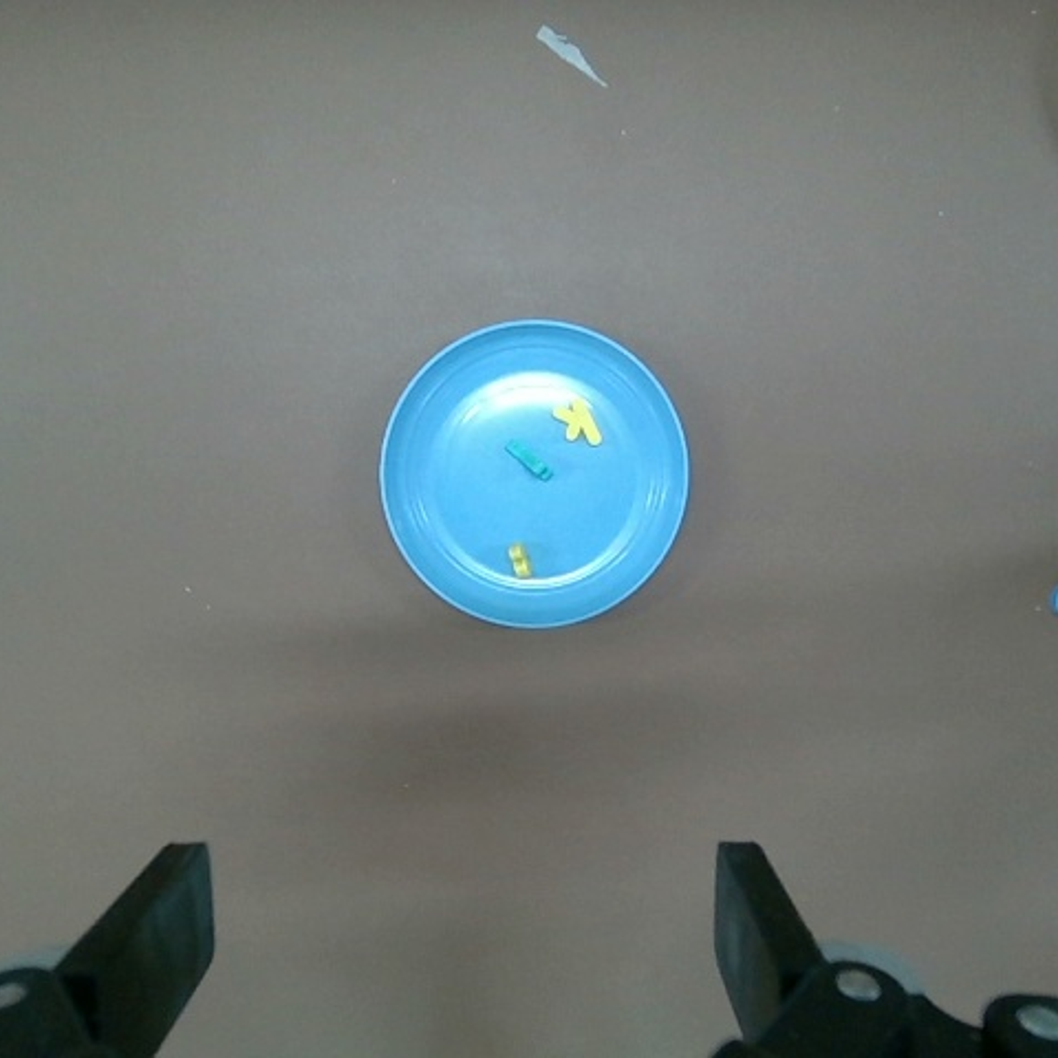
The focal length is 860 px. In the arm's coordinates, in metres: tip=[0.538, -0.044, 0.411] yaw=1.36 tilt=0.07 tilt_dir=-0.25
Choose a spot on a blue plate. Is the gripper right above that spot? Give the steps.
Blue plate: pixel (530, 523)
Going straight down, the gripper lands at: (506, 532)
Offset right in the picture ~ 0.015 m
Offset up in the picture ~ 0.005 m
Picture right, in the arm's axes = (cos(yaw), sin(yaw)) = (cos(1.36), sin(1.36)) = (0.209, 0.978)
Picture up, in the arm's axes = (-sin(yaw), cos(yaw)) = (-0.978, 0.209)
Move = offset right * picture right + offset up * picture up = 0.015 * (0.209, 0.978) + 0.005 * (-0.978, 0.209) = (-0.002, 0.016) m
Goal = tip + move = (0.538, -0.044) + (-0.002, 0.016) = (0.536, -0.028) m
Length of the move = sqrt((-0.002)**2 + 0.016**2) = 0.016 m
Lined up (within 0.02 m)? 0.016 < 0.02, so yes
